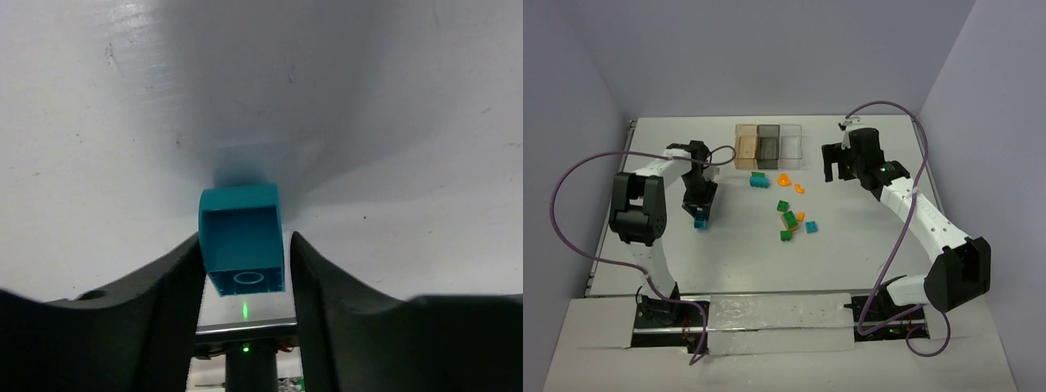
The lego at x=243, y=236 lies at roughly 12.9 cm from the camera.
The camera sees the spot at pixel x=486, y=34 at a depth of 9.6 cm.
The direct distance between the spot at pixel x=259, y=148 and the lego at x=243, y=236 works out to 3.7 cm.
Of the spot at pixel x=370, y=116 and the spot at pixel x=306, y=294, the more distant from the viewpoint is the spot at pixel x=370, y=116.
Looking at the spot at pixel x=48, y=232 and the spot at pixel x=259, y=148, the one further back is the spot at pixel x=48, y=232.
